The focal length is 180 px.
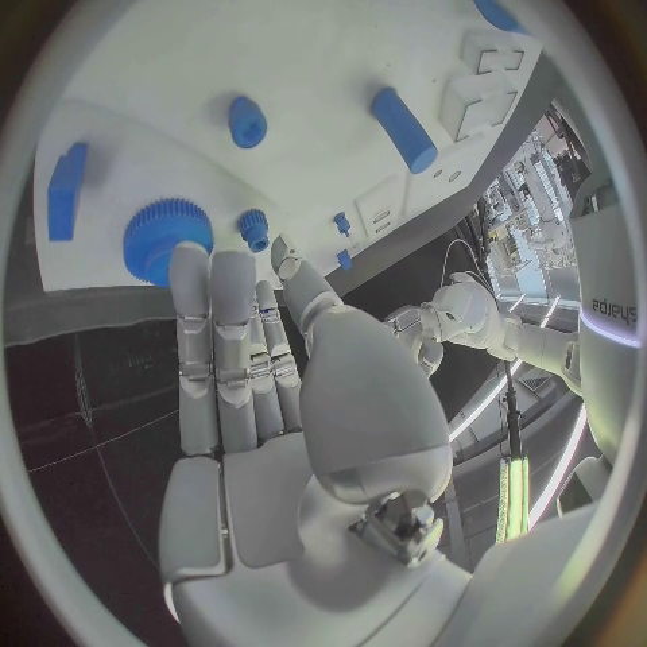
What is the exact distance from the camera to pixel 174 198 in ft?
0.24

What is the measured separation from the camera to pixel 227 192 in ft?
0.30

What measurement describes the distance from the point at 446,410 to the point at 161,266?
61.28 inches

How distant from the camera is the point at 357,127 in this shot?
0.261 ft

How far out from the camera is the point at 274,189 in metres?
0.10

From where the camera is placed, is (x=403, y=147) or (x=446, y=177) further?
(x=446, y=177)

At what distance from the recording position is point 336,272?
393 millimetres

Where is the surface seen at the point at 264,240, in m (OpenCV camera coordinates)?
(-0.037, -0.047, 0.121)

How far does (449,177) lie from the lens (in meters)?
0.17

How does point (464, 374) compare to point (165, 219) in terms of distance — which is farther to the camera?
point (464, 374)

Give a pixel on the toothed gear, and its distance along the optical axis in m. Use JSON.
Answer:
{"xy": [167, 239], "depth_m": 0.078}

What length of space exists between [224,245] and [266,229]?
0.138 feet

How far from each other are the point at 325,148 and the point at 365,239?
216mm

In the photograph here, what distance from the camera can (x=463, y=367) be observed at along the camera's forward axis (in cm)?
108.3

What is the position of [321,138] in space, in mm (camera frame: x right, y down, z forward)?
(2, -80, 78)

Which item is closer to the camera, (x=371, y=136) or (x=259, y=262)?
(x=371, y=136)

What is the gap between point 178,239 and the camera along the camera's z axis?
0.269 feet

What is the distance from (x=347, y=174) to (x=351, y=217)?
3.03 inches
